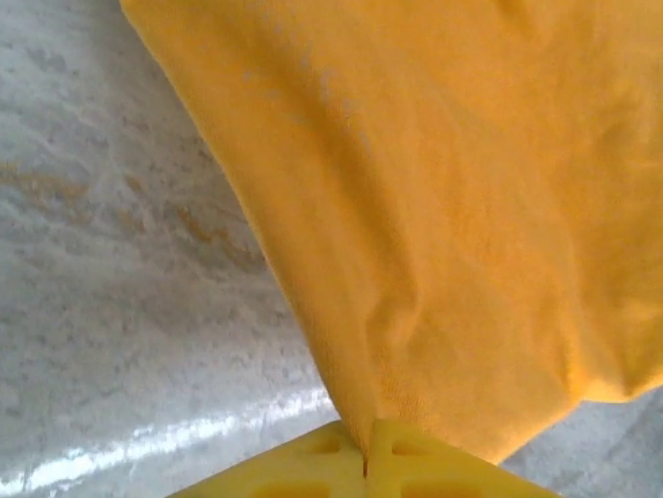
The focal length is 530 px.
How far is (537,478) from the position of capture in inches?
8.45

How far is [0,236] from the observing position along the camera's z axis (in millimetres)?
121

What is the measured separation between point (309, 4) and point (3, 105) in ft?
0.25

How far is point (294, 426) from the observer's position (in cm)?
16.0

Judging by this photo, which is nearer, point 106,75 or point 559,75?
point 106,75

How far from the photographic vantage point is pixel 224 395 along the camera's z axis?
5.85 inches

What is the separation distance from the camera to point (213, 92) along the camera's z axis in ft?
0.41

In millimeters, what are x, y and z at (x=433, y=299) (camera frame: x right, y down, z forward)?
(28, 14, 146)

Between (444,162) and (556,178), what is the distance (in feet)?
0.18

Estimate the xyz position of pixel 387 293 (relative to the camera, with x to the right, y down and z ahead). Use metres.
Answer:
(0.015, 0.012, 0.138)

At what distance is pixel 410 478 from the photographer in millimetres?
68

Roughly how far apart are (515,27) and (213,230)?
0.12 m

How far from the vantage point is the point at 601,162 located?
0.19 metres

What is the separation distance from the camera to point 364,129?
0.444ft

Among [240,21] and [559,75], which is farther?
[559,75]

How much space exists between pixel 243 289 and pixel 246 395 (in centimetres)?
3.0

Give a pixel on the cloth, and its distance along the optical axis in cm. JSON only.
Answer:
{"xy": [486, 197], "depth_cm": 16.2}

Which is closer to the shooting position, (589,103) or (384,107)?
(384,107)
